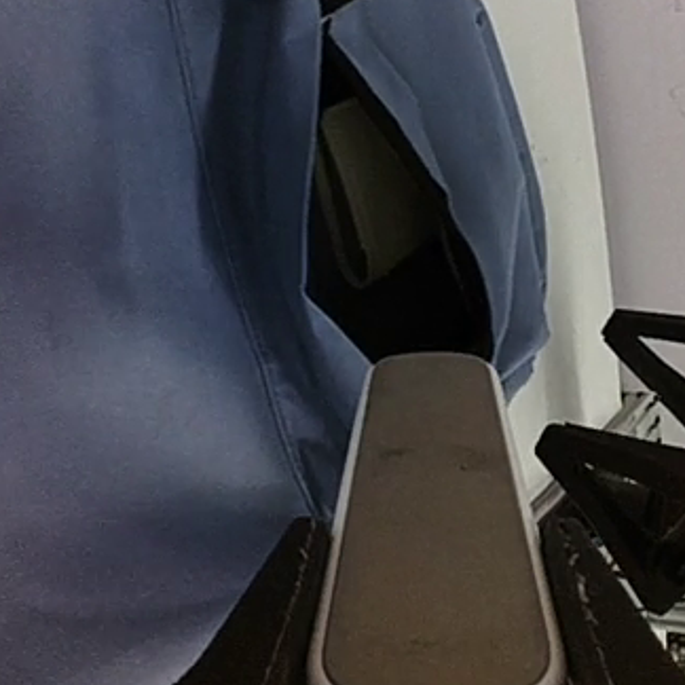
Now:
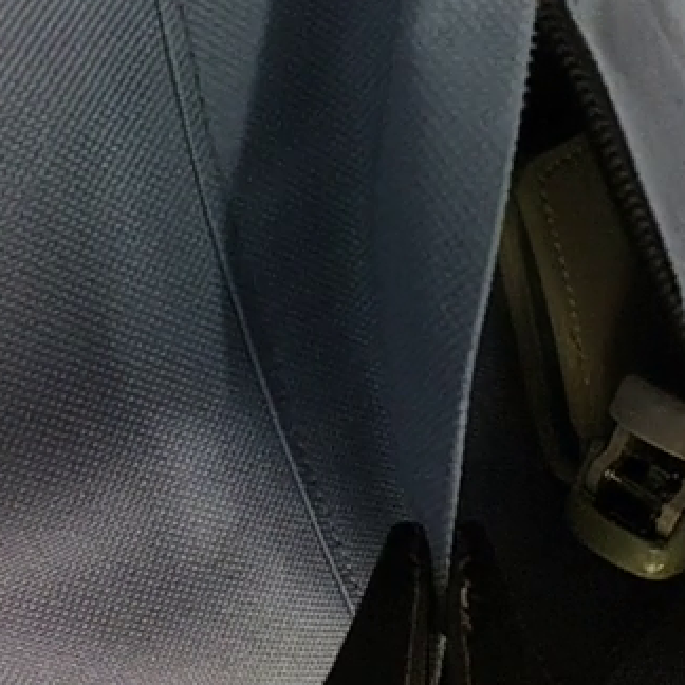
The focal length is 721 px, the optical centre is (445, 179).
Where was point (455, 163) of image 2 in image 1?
[295, 103]
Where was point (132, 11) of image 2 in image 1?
[168, 42]
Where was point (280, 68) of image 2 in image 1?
[221, 69]
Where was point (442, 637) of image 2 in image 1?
on the gripper
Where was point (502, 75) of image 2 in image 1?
[312, 70]
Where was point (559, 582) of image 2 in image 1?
[346, 333]
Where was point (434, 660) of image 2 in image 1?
on the gripper
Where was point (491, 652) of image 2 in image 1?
on the gripper
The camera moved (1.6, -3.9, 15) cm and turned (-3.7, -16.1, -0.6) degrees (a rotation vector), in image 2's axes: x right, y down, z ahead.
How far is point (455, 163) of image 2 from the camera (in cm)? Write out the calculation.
Match in image 1: (295, 103)
Lens distortion: small
Corrected for the turn = (295, 103) rotated by (3.7, 16.1, 0.6) degrees = (501, 57)
Parallax in y = 57 - 163 = -106 px
Pixels from centre = 57 - 179 = -122 px
Depth = (focal length · move down - pixels from centre · move ahead) / parallax = (721 · (-3.9) - (-122) · 15) / (-106) = (-2811.9 - (-1830)) / (-106) = -981.9 / (-106) = 9.3 cm
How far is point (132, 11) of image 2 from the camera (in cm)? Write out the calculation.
Match in image 1: (168, 42)
Lens distortion: too large to triangulate
Depth by eye ≈ 9.0 cm
